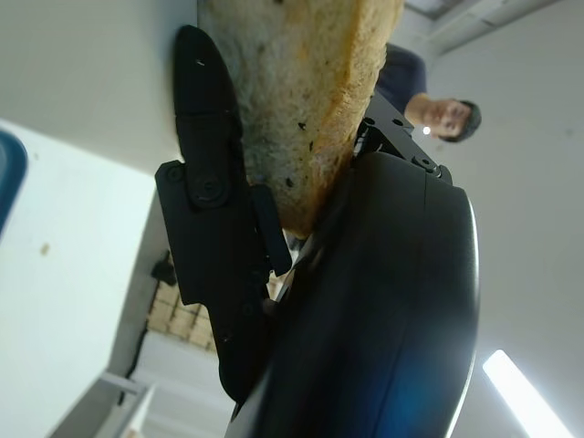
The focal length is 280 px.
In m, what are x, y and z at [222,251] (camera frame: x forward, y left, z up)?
(0.076, 0.017, -0.010)

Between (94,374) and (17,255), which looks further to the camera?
(94,374)

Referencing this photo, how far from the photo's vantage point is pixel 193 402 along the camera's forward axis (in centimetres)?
363.9

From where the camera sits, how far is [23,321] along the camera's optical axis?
1.014ft

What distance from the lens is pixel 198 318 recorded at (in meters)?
3.514

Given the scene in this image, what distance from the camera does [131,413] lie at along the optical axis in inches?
53.36

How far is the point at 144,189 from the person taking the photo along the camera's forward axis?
0.461m

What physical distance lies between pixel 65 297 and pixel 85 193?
0.159m

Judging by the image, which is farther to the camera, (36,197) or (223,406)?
(223,406)

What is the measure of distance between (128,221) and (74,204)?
0.475 ft

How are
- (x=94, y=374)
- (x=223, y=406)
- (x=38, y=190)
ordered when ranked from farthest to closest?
1. (x=223, y=406)
2. (x=94, y=374)
3. (x=38, y=190)

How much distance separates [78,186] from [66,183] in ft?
0.060

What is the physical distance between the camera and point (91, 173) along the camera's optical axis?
1.037 ft

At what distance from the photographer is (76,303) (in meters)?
0.405

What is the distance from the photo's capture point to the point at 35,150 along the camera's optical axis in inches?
9.30

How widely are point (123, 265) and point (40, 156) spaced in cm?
31.4

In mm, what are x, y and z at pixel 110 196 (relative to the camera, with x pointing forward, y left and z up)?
(373, 235, 26)

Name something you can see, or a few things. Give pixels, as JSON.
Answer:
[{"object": "crust", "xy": [297, 101]}]
